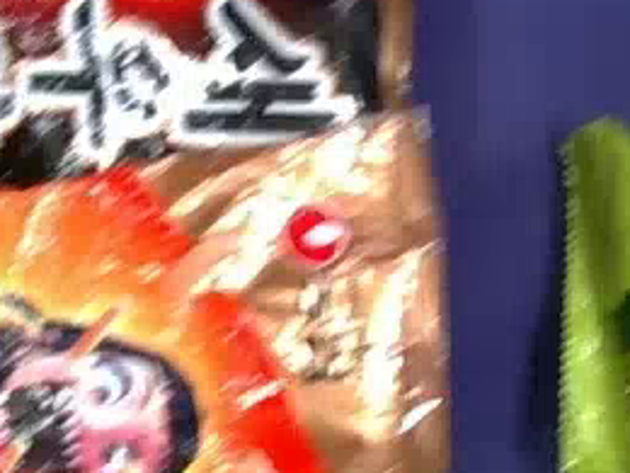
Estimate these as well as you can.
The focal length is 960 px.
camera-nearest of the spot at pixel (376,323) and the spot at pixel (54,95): the spot at pixel (376,323)
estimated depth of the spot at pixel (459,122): 0.277 m
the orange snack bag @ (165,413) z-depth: 0.230 m
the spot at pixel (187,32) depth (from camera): 0.255 m
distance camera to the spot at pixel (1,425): 0.237 m
